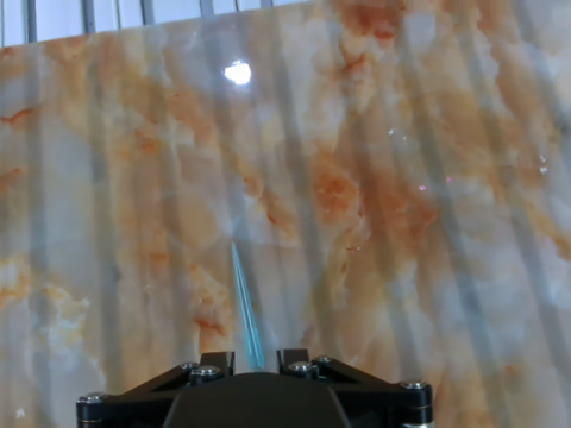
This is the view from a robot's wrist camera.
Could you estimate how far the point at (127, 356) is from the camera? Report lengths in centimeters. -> 29.6 cm
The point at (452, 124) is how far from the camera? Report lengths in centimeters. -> 33.6 cm
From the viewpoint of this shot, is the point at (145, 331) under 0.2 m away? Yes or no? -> no
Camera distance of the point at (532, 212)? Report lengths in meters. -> 0.320 m
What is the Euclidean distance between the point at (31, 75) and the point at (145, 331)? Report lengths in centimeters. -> 18.7 cm
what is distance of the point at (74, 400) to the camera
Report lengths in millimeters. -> 290 mm
